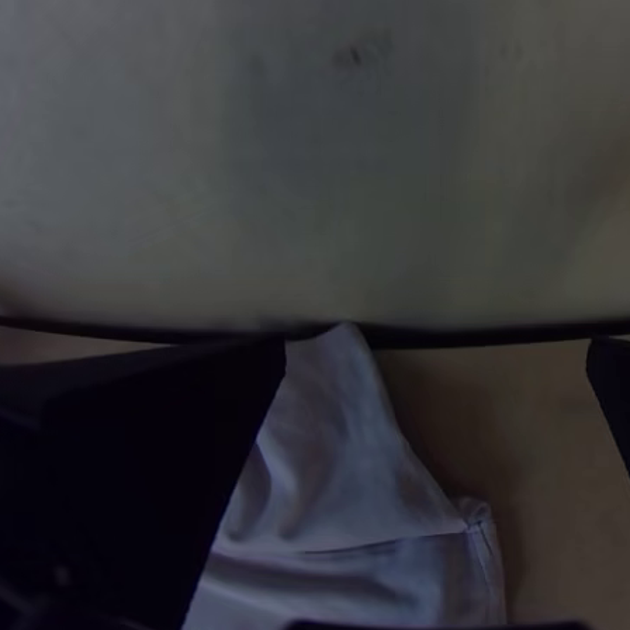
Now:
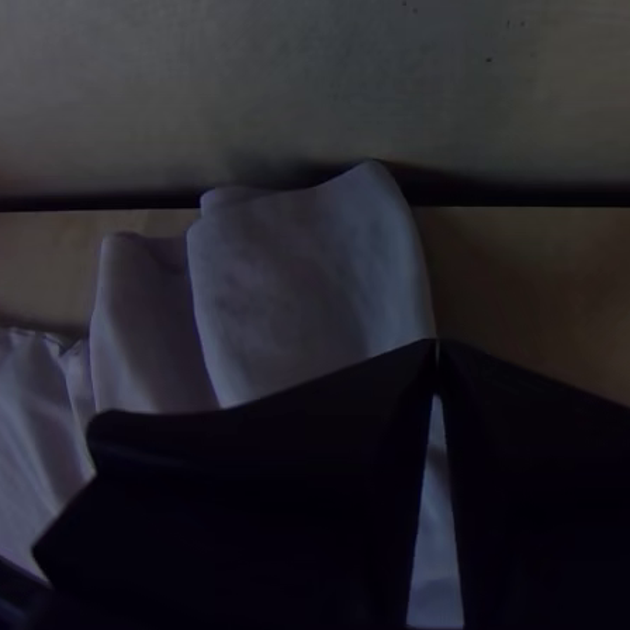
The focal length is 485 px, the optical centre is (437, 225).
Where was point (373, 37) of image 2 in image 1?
[344, 270]
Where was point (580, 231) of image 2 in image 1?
[467, 361]
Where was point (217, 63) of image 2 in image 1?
[256, 275]
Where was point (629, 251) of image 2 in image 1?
[496, 371]
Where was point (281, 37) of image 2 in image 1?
[295, 268]
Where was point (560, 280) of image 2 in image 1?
[455, 389]
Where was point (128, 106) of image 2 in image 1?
[193, 287]
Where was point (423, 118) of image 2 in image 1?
[375, 303]
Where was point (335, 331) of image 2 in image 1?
[332, 421]
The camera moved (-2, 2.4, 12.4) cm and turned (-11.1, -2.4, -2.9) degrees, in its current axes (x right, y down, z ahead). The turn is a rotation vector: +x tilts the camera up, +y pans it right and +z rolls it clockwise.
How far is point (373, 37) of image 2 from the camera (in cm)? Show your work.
Same point in image 1: (344, 270)
Lens distortion: too large to triangulate
Estimated depth ≈ 12.2 cm
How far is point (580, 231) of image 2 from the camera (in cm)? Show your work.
Same point in image 1: (467, 361)
Lens distortion: small
With the camera's turn undone = (467, 361) rotated by (11.1, 2.4, 2.9) degrees = (482, 266)
Parallax in x = 482 - 580 = -98 px
Pixels from centre = 482 - 437 = 45 px
Depth = (focal length · move right - pixels from centre · move ahead) / parallax = (485 · (-2) - 45 · 12.4) / (-98) = (-970 - 558) / (-98) = -1528 / (-98) = 15.6 cm
